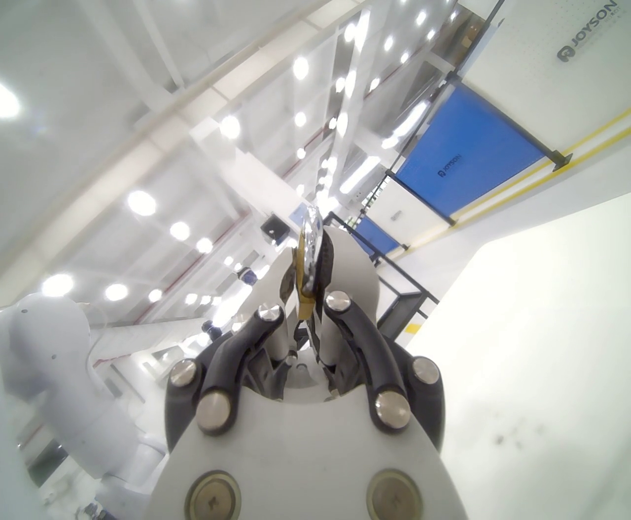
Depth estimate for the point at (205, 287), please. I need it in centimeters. 616.4 centimeters or so.
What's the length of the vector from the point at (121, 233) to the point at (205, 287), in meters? About 2.966 meters.
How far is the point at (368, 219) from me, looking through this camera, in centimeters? The point at (368, 219) sits about 408.8 centimeters away.
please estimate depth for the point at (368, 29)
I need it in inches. Somewhere near 140.0 inches.
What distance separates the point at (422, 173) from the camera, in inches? 113.7 inches from the camera.
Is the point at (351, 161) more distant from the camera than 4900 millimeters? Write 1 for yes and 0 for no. 1
